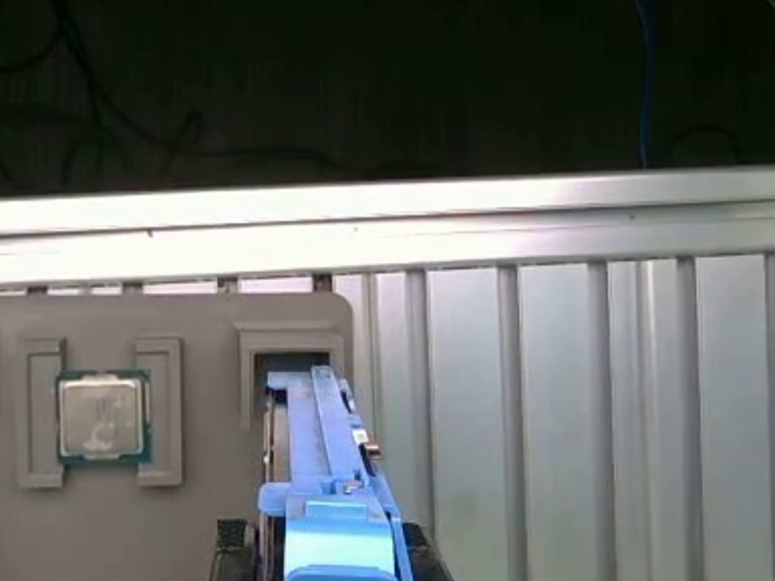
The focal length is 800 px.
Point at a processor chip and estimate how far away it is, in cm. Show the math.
Position in the image: (103, 417)
Edges: (57, 417), (147, 417)
Size in pixels = 147 - 57 = 90 px
Real size ≈ 3.6 cm
Distance = focal length · real size / size in pixels = 800 · 3.6 / 90 = 32.0 cm
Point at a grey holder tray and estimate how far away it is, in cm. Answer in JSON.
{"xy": [192, 563], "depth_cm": 32.5}
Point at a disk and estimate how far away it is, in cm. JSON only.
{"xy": [343, 563], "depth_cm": 12.3}
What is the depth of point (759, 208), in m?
0.344
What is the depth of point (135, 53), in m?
1.148
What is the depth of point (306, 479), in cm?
15.9
